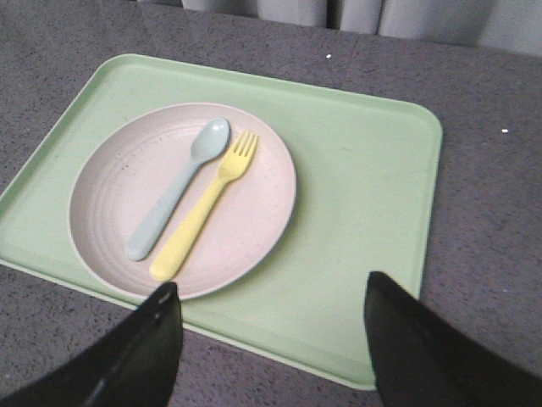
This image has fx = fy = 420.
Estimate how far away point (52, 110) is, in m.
0.46
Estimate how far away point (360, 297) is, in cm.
32.3
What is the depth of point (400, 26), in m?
0.48
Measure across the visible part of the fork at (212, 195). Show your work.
Actual size ≈ 16.2 cm
Opposite edges: (156, 279), (254, 134)
Size in pixels = √((254 - 156)² + (279 - 134)²) = 175 px
